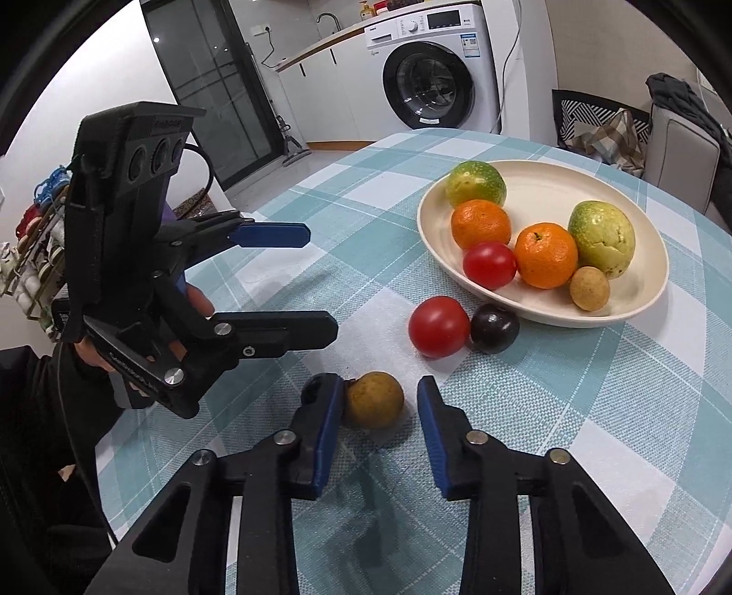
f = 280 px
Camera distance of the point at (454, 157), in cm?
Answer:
The point at (454, 157) sits about 31.4 centimetres away.
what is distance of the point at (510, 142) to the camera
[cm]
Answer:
I'd estimate 32.1 centimetres.
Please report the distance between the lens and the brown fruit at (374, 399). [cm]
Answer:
About 11.6 centimetres from the camera.
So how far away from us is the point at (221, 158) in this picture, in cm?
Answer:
The depth is 169.8 centimetres.
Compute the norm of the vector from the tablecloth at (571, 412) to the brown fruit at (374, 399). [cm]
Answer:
roughly 9.8 centimetres
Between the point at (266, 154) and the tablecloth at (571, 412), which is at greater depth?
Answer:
The point at (266, 154), I'd say.
